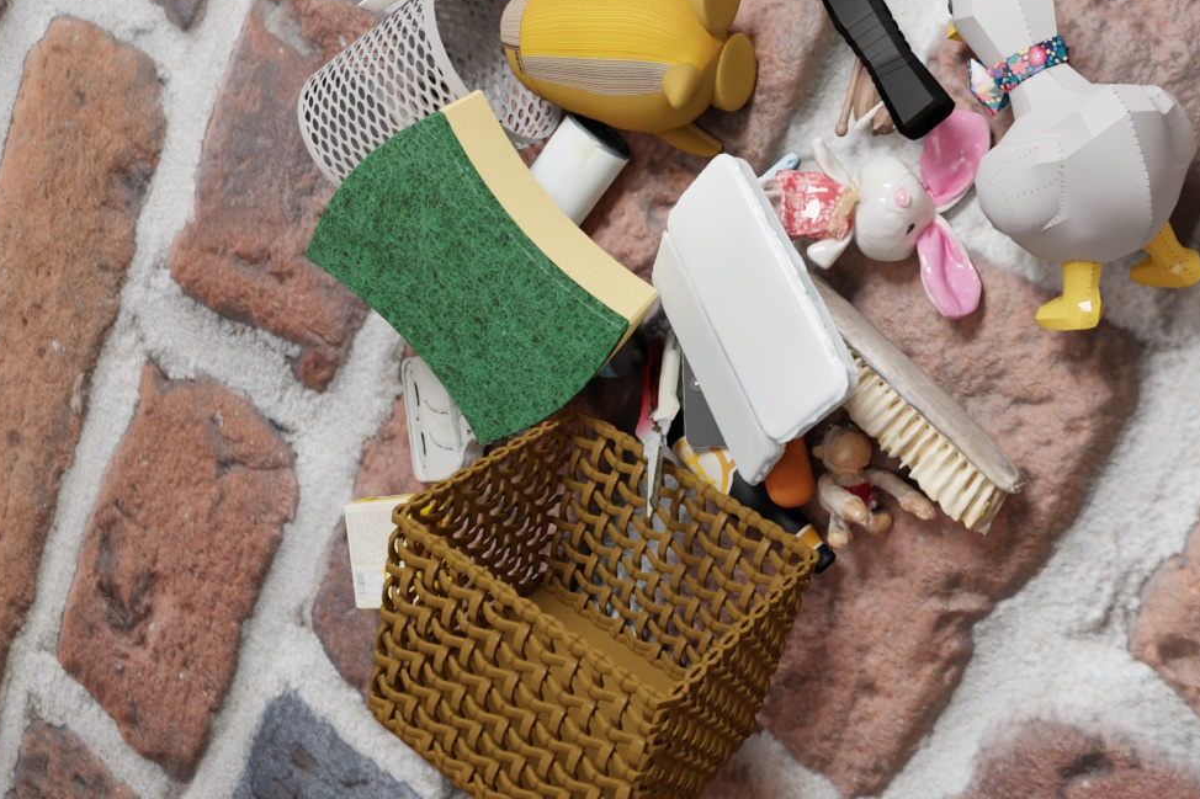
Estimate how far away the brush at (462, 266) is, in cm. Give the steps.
Edges: (375, 148), (591, 380)
True size parallel to the image plane ≈ 26.3 cm
Size in the image = sqrt((591 - 375)^2 + (380 - 148)^2) = 317 px
Focal length ≈ 1130 px
Distance from the camera = focal length * true size / size in the image = 1130 * 26.3 / 317 = 93.8 cm
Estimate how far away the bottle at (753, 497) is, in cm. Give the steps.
Edges: (679, 436), (833, 562)
True size parallel to the image plane ≈ 16.5 cm
Size in the image = sqrt((833 - 679)^2 + (562 - 436)^2) = 199 px
Distance from the camera = focal length * true size / size in the image = 1130 * 16.5 / 199 = 93.7 cm
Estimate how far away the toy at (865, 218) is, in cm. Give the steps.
Edges: (762, 181), (974, 181)
True size parallel to the image plane ≈ 16.3 cm
Size in the image = 974 - 762 = 212 px
Distance from the camera = focal length * true size / size in the image = 1130 * 16.3 / 212 = 86.9 cm
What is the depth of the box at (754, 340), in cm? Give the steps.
Edges: (687, 187), (808, 430)
True size parallel to the image plane ≈ 20.4 cm
Size in the image = sqrt((808 - 687)^2 + (430 - 187)^2) = 271 px
Distance from the camera = focal length * true size / size in the image = 1130 * 20.4 / 271 = 85.1 cm
